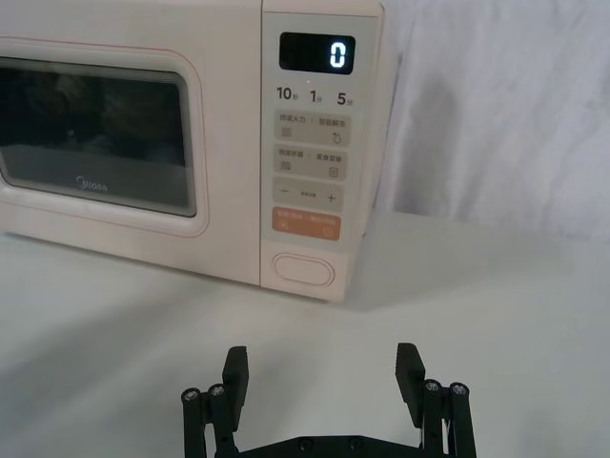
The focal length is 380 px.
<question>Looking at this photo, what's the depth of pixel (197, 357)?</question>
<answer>294 millimetres.</answer>
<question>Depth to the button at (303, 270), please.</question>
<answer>337 millimetres.</answer>
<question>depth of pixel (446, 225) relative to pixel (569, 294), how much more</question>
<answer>131 millimetres.</answer>
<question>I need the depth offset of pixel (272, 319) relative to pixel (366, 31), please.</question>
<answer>96 millimetres.</answer>
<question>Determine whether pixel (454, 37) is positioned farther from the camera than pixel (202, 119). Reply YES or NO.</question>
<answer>YES.</answer>
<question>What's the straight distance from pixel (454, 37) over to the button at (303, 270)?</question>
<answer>421 millimetres.</answer>
